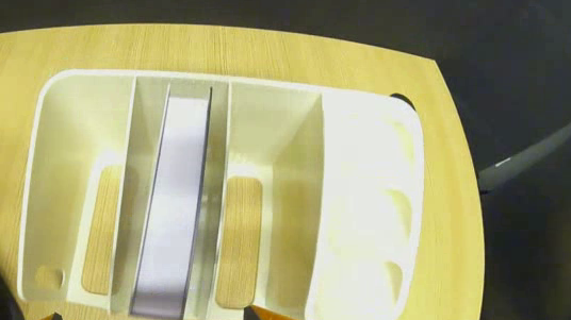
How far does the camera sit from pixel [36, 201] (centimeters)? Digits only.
23.8

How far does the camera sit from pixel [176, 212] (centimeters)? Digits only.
18.3

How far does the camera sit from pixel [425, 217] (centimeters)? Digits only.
49.1

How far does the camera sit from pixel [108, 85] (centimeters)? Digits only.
26.5

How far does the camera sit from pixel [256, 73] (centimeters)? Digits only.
51.4

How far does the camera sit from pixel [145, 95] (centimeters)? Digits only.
28.1

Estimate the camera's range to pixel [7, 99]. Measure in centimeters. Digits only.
40.0

